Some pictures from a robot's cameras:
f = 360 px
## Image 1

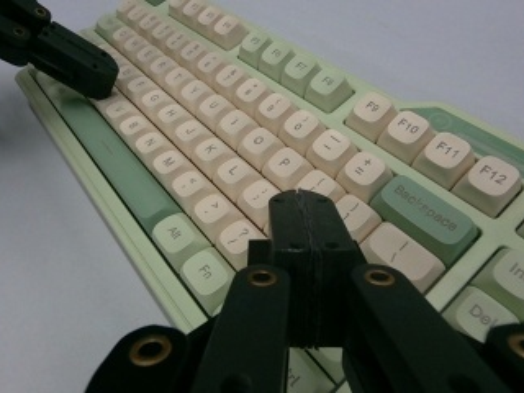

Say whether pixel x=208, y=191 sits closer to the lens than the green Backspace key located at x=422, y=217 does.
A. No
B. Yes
A
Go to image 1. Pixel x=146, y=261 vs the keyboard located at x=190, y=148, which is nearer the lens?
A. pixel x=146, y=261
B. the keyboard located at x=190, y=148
A
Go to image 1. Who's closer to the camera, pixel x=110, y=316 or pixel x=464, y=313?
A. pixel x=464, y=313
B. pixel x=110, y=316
A
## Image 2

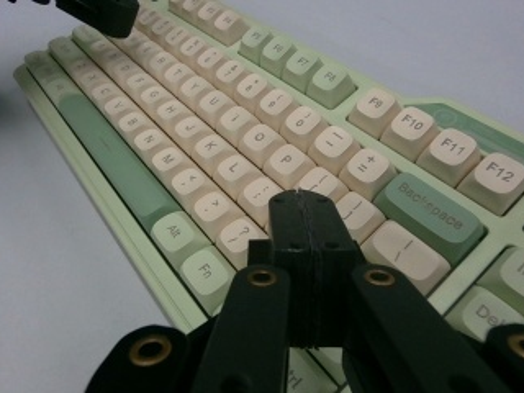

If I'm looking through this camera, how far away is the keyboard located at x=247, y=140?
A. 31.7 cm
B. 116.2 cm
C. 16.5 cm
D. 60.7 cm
C
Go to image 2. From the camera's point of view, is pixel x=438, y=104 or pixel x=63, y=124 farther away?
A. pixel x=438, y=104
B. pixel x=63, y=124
B
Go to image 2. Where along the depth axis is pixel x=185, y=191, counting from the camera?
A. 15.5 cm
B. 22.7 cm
A
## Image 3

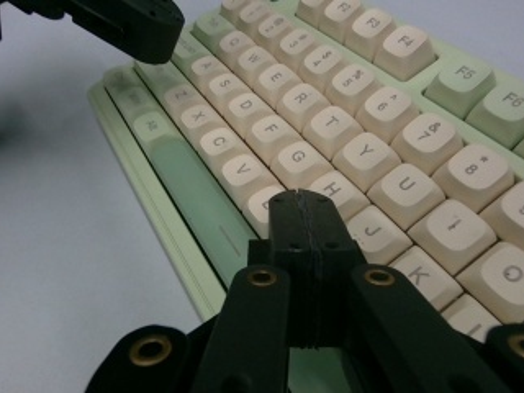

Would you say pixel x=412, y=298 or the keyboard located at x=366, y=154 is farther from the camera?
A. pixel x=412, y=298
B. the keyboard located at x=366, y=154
B
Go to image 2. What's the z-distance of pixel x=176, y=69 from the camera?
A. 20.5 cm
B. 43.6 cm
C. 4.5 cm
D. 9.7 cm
A
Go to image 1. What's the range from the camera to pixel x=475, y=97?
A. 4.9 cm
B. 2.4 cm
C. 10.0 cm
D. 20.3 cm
D
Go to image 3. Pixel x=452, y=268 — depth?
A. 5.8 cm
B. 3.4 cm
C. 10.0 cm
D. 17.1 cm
C
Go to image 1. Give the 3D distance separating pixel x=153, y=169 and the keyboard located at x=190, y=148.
2.1 cm
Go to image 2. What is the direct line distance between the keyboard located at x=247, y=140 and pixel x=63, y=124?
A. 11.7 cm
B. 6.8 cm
A
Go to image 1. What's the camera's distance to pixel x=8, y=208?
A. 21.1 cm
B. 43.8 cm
A
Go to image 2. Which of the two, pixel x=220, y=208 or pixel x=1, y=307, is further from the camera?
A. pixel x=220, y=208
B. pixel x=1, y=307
B
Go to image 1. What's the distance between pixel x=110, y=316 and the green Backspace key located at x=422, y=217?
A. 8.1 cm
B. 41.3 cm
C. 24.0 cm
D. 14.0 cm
D
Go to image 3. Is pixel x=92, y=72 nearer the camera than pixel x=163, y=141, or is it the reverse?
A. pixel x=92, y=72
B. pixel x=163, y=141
B
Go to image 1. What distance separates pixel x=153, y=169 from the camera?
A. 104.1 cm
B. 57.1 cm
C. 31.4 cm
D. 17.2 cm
D
